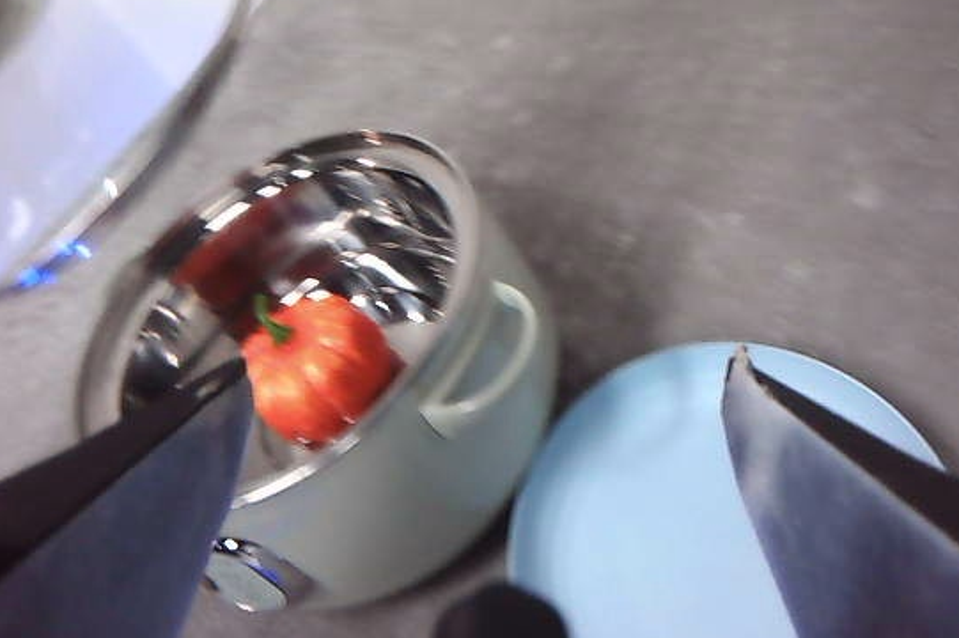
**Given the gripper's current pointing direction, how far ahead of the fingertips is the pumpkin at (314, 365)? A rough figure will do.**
24 cm

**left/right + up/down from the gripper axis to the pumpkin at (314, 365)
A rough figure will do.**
left: 9 cm and down: 14 cm

